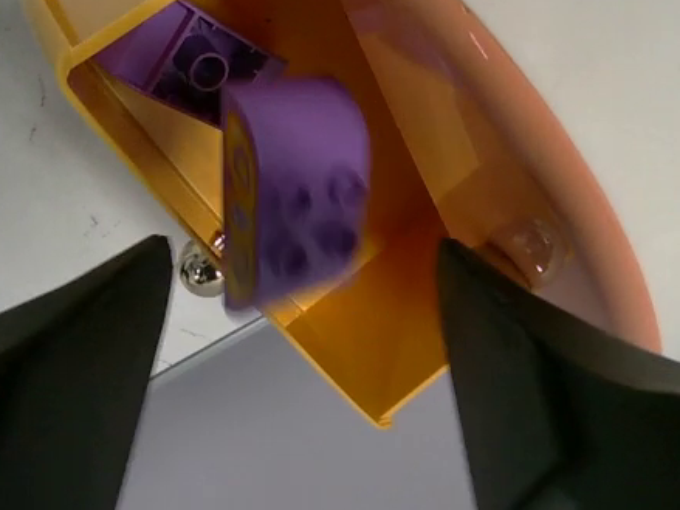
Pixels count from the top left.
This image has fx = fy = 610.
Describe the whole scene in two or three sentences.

Two dark gripper fingers reach in from the lower left and right, with a blurred purple toy brick between and above them. Behind it is a yellow-orange open container holding another purple brick, with a shiny silver ball-like object beside it. A curved orange-pink rim runs along the right, and the surfaces around are white and grey.

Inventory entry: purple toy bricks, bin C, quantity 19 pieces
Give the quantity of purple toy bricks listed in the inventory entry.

The entry lists 19 pieces.

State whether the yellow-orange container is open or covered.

Open

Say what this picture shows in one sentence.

A blurred purple toy brick is seen close up between two dark gripper fingers, above a yellow-orange container with another purple brick inside.

